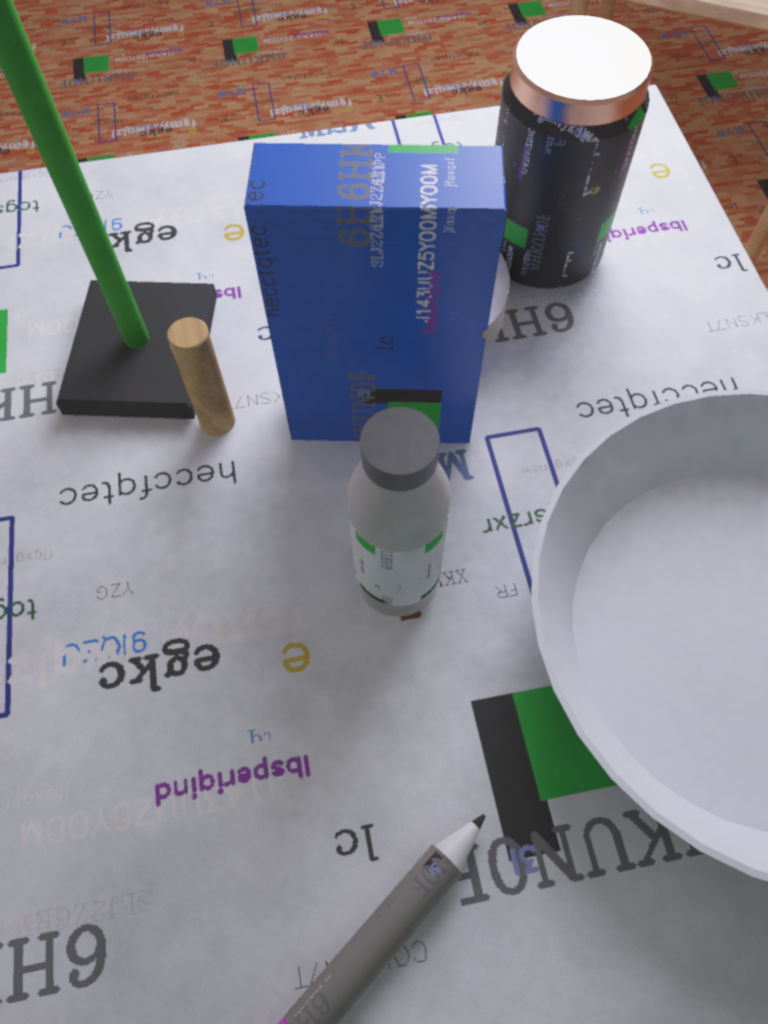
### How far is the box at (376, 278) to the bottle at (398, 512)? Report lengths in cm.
10.3 cm

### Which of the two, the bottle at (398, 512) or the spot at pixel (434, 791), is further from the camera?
The spot at pixel (434, 791), by depth.

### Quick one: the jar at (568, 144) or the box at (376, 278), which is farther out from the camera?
I think the jar.

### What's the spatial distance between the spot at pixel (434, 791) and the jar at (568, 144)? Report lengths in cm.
32.7 cm or so.

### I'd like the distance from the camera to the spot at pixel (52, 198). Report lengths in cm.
55.4 cm, roughly.

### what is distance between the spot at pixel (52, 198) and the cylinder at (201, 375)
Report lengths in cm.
The distance is about 24.3 cm.

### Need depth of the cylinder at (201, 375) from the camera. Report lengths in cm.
That's 41.3 cm.

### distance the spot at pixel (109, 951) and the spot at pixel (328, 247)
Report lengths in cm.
About 31.0 cm apart.

